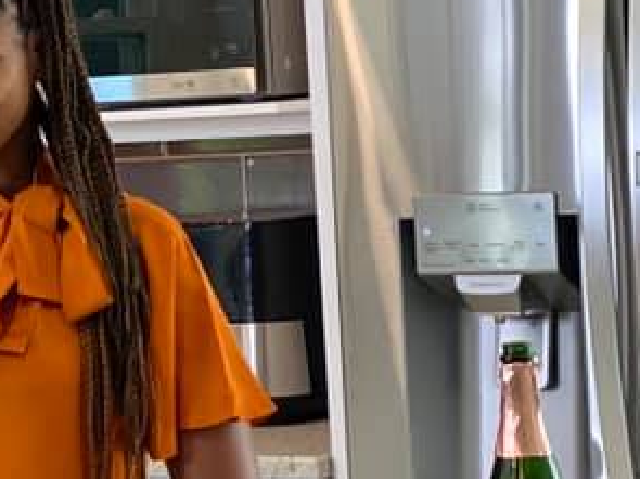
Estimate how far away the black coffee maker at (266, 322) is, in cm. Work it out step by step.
Edges: (267, 216), (281, 424)
Physical size ≈ 31.3 cm
Apparent size = sqrt((281 - 267)^2 + (424 - 216)^2) = 208 px
Focal length ≈ 2680 px
Distance from the camera = focal length * physical size / apparent size = 2680 * 31.3 / 208 = 403.3 cm
